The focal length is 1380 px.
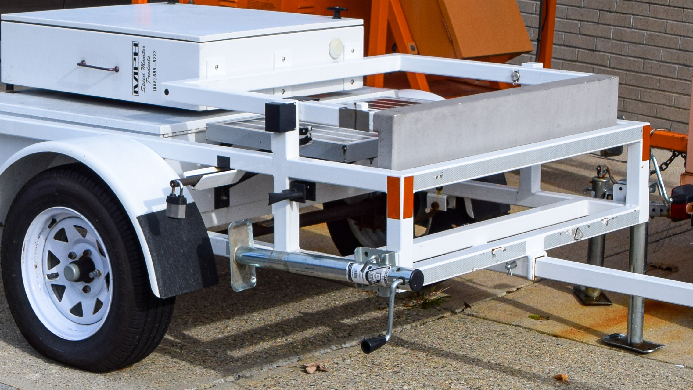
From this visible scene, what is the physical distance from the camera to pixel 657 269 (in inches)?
244

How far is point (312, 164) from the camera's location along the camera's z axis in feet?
13.6

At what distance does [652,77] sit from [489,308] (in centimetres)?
373

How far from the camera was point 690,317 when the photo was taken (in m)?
5.54

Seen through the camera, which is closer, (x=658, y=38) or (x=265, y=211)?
(x=265, y=211)

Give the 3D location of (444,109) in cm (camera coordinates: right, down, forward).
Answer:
(29, -26, 414)

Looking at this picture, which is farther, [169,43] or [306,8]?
[306,8]

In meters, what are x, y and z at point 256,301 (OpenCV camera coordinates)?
(-0.36, 0.43, 5.62)

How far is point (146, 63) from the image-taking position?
484cm

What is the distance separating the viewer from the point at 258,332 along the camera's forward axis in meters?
5.24

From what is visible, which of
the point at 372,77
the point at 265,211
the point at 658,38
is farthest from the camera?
the point at 658,38

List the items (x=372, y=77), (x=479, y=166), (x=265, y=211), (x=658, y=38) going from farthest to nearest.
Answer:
(x=658, y=38), (x=372, y=77), (x=265, y=211), (x=479, y=166)

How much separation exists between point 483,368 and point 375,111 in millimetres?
1100

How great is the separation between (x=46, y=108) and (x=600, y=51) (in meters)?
4.95

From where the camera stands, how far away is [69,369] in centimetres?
475

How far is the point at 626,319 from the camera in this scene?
546cm

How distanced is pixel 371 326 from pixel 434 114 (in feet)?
4.71

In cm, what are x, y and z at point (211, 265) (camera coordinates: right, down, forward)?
(-43, 23, 445)

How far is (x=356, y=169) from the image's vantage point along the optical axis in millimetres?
4041

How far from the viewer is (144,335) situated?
15.0 ft

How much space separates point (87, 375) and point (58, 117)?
91cm

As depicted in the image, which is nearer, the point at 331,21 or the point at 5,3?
the point at 331,21

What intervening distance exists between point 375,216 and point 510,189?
731mm
